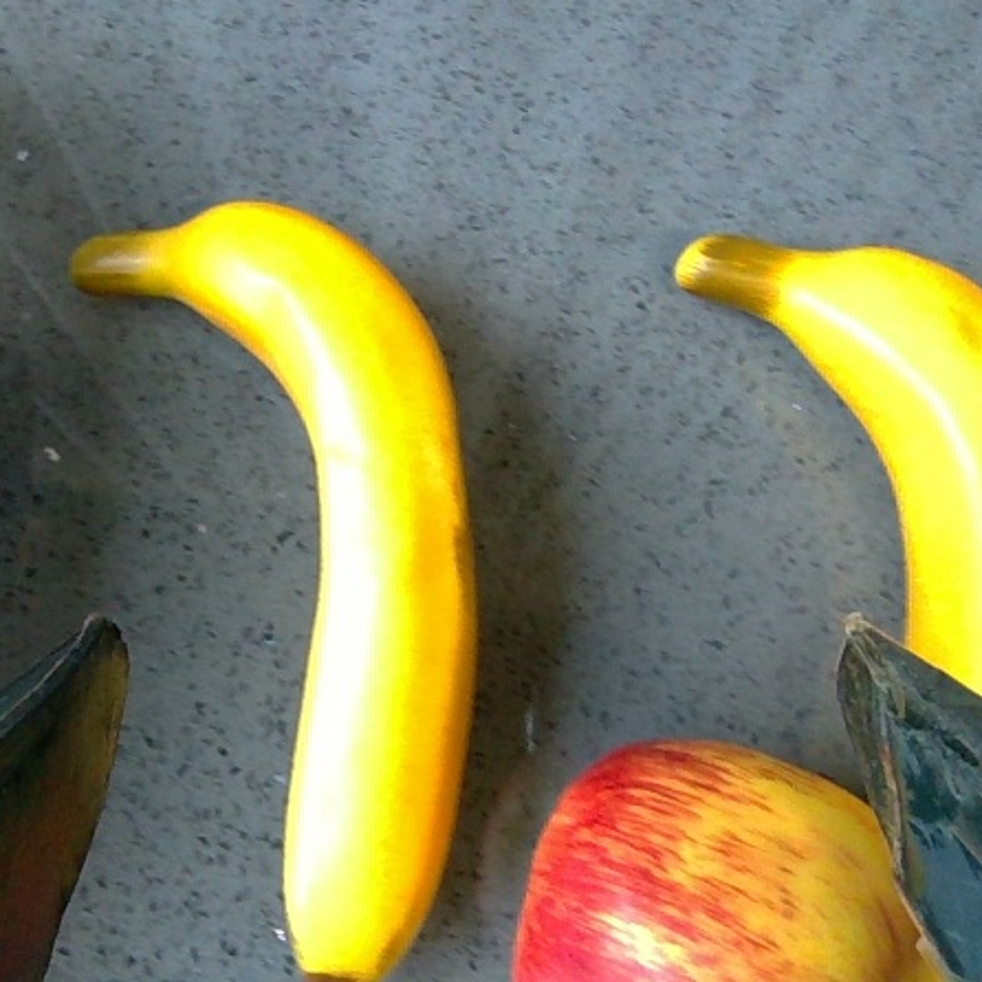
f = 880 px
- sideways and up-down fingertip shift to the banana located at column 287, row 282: 0.033 m left, 0.005 m up
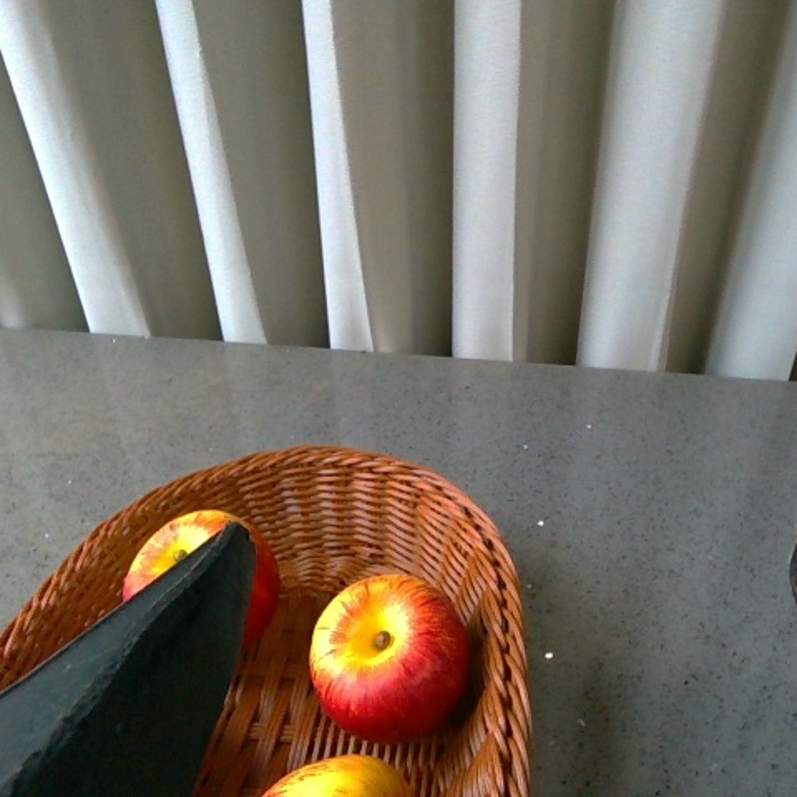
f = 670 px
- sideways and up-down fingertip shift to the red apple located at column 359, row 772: 0.042 m left, 0.155 m down
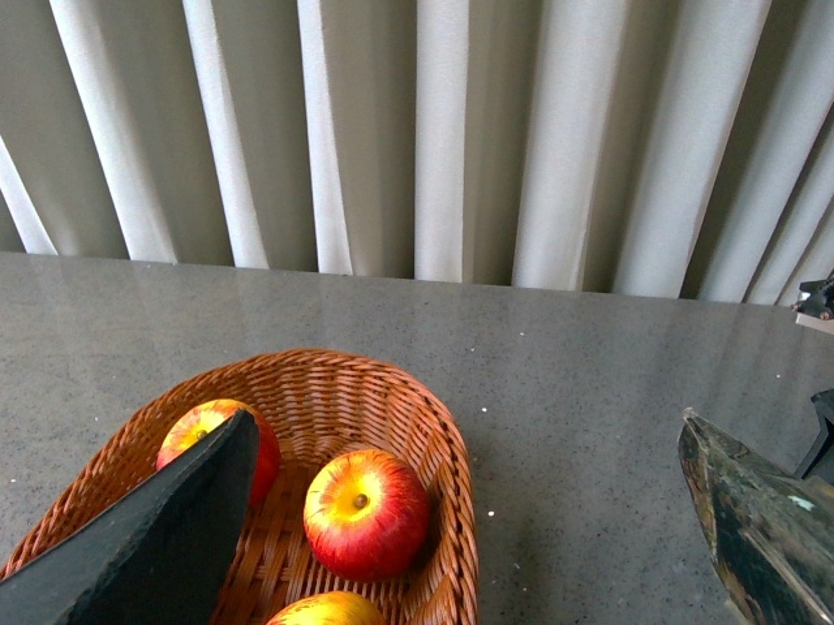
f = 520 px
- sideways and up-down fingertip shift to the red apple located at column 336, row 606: 0.044 m left, 0.152 m down
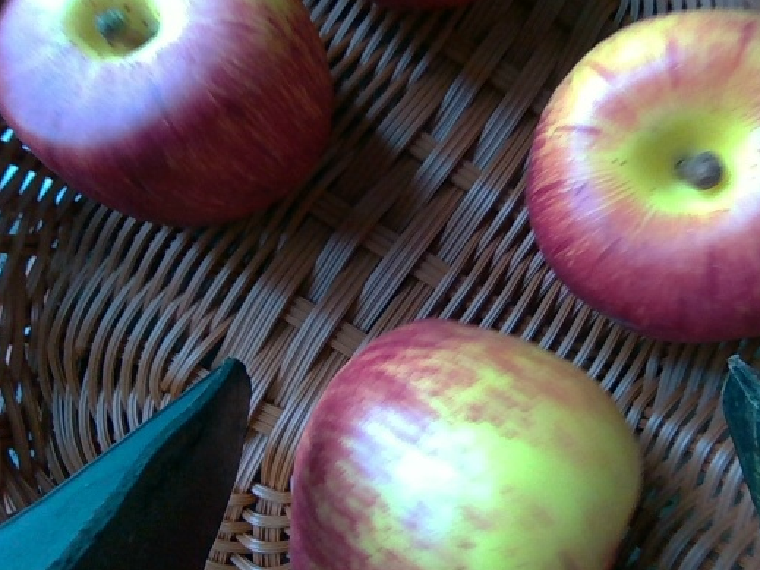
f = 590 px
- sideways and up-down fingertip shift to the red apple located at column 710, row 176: 0.044 m right, 0.028 m up
